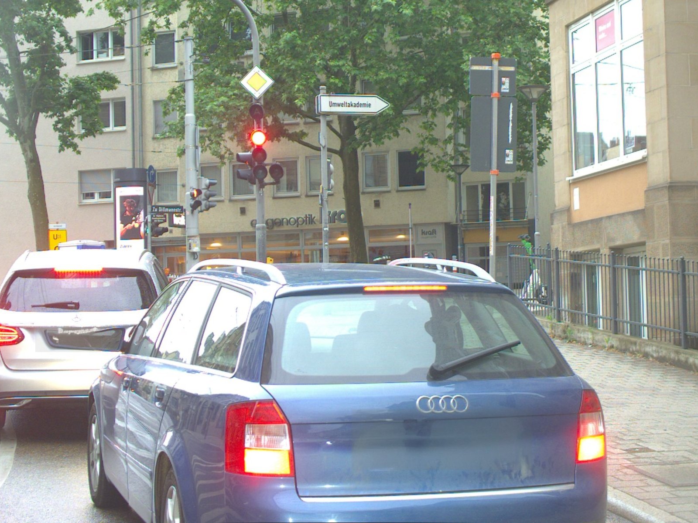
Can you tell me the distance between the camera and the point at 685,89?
17.9m

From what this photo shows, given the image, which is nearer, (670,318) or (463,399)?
(463,399)

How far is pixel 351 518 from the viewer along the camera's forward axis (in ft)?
17.6

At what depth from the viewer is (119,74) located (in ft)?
180

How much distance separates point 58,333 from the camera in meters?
11.4

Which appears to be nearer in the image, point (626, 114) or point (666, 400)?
point (666, 400)

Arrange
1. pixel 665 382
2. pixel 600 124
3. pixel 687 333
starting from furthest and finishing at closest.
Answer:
1. pixel 600 124
2. pixel 687 333
3. pixel 665 382

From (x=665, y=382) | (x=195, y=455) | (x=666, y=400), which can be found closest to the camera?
(x=195, y=455)

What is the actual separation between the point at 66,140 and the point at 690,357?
51705mm

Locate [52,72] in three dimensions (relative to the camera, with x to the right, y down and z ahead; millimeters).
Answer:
(-11015, -6978, 55432)

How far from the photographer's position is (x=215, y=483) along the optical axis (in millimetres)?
5692

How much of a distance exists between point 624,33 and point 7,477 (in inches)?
488

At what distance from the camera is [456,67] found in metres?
45.3

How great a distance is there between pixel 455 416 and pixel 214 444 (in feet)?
3.01

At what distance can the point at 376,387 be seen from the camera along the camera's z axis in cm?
547

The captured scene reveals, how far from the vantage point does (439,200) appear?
188ft

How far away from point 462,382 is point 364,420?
0.40 meters

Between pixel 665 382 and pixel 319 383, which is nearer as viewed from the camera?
pixel 319 383

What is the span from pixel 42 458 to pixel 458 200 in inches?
1838

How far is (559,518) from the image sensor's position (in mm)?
5525

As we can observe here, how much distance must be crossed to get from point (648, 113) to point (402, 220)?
3614cm

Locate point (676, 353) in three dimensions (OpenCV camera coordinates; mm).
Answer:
(3558, 993, 16250)

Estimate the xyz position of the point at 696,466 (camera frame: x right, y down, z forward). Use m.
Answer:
(2.27, 1.33, 9.81)
